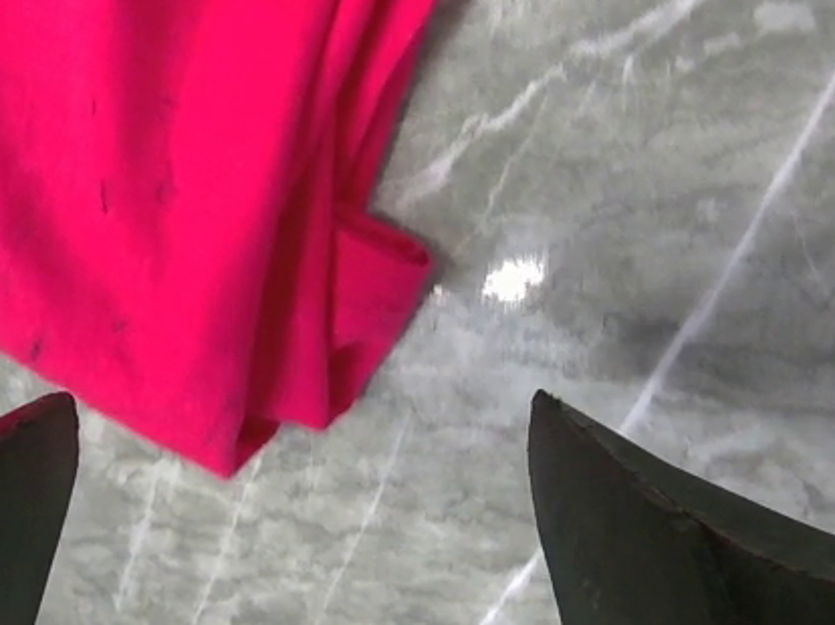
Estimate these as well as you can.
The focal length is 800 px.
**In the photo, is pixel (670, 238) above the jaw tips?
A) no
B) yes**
B

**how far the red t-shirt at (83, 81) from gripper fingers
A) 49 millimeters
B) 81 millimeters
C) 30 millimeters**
B

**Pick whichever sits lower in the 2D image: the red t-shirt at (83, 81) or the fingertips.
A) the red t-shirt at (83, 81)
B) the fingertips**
B

